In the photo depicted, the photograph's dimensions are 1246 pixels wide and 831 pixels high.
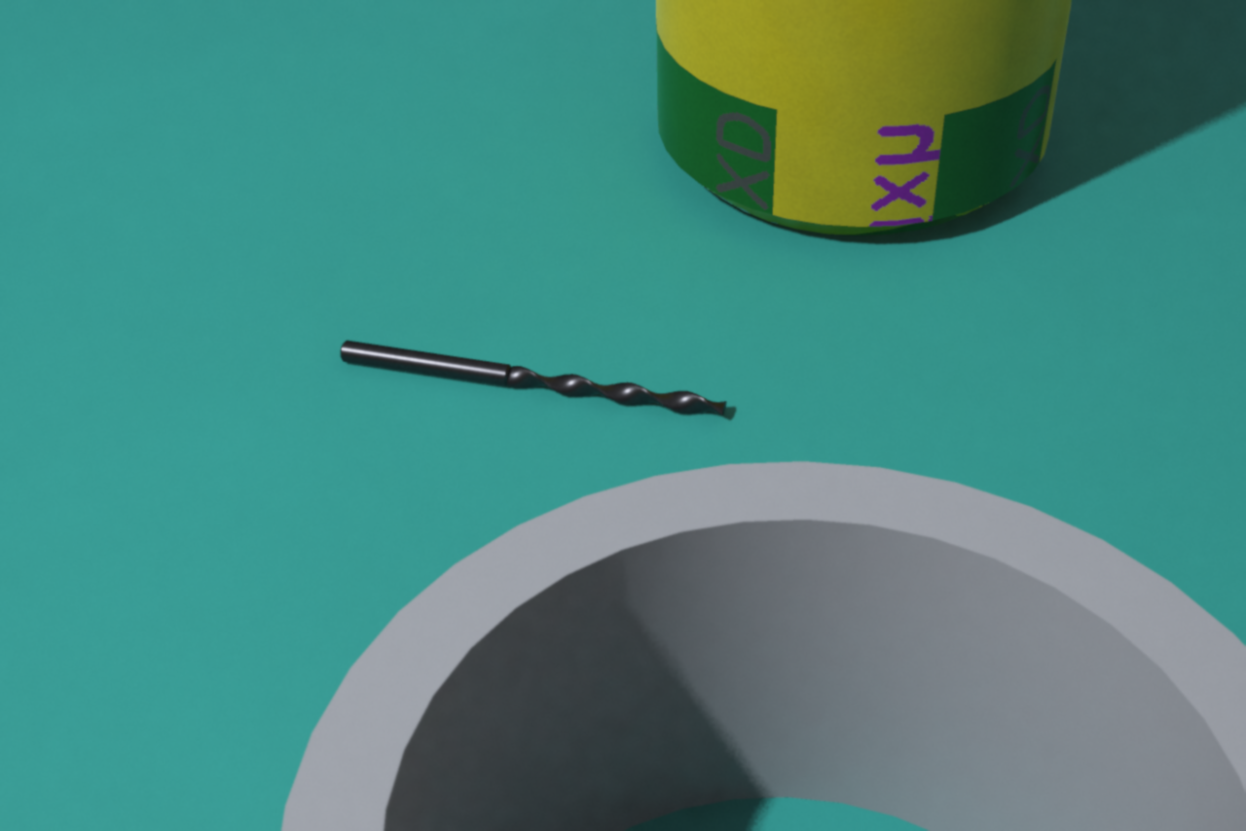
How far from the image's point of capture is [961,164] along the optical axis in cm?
28.1

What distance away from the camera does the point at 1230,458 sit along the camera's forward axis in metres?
0.246

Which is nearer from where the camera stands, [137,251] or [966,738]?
[966,738]

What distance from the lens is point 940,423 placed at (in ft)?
0.834

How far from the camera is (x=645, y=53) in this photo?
34.8 cm

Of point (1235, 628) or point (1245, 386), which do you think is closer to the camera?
point (1235, 628)

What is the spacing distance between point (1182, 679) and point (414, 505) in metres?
0.124

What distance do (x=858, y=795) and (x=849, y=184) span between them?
11.9 cm

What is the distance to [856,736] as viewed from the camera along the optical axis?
0.192m

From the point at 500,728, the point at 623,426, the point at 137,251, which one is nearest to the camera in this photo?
the point at 500,728

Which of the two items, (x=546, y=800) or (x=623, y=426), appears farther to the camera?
(x=623, y=426)

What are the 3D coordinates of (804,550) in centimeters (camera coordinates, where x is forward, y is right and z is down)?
(17.3, 1.9, 1.4)

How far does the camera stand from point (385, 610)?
22.7 centimetres

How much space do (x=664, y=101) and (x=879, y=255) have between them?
0.049 metres

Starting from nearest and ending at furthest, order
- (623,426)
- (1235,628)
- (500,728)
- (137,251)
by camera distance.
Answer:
(500,728) < (1235,628) < (623,426) < (137,251)

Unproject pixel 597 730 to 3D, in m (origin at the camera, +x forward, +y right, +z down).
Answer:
(0.183, -0.003, 0.036)

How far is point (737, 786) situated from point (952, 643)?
0.039 meters

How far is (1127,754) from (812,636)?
3.6 cm

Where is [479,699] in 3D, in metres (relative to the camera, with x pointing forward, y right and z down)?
(0.163, -0.014, 0.028)

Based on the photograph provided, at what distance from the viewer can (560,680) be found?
174 millimetres

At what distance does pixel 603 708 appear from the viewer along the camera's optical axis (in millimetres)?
182

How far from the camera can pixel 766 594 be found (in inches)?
6.99

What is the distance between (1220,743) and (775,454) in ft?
0.359
